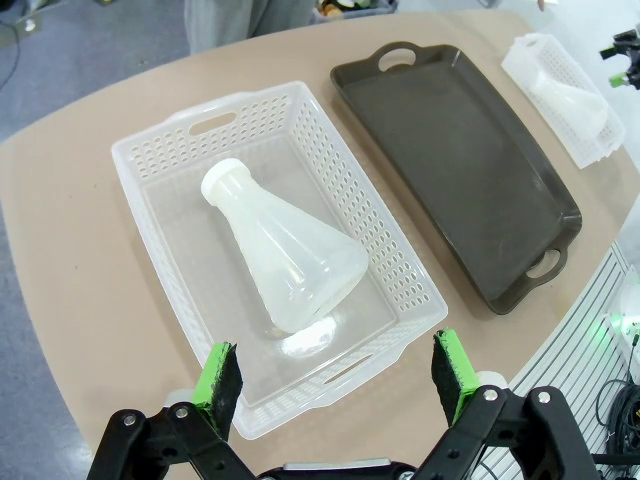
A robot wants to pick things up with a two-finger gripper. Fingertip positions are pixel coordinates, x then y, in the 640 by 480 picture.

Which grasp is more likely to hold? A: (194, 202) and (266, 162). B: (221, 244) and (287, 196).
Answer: B

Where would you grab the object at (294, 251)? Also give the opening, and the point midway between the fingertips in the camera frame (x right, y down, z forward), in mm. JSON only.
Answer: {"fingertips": [[234, 255], [317, 215]], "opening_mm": 90, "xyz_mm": [-40, -10, 338]}

